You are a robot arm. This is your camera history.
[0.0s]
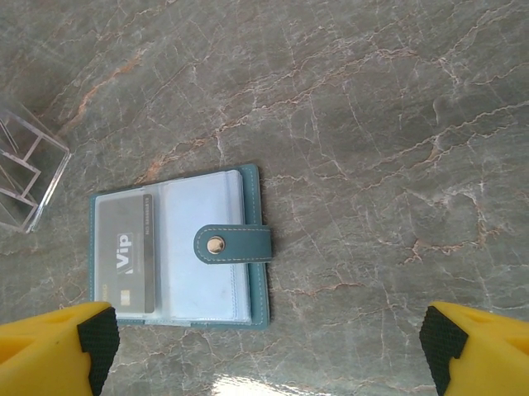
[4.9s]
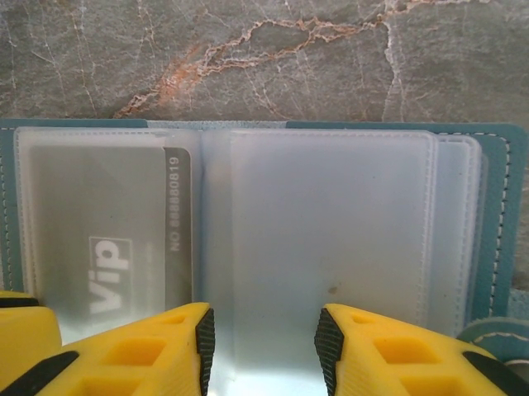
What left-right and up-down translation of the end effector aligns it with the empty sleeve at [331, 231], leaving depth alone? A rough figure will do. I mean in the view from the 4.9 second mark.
2 centimeters to the right and 3 centimeters up.
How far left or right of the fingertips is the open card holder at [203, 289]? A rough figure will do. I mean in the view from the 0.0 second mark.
4 centimeters to the left.
